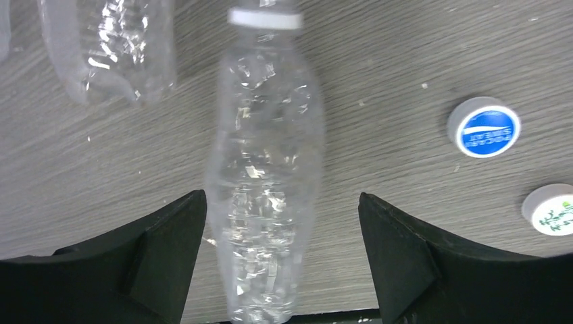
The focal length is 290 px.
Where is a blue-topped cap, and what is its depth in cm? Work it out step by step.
Pixel: (484, 124)
Edges: (460, 104), (506, 150)
Size in the image = √((506 − 460)² + (150 − 104)²) = 65 px
True size ≈ 3.2 cm
Distance = focal length × true size ÷ size in the image = 290 × 3.2 ÷ 65 = 14.3 cm
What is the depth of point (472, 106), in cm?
15.0
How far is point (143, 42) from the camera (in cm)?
13.9
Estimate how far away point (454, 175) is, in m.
0.178
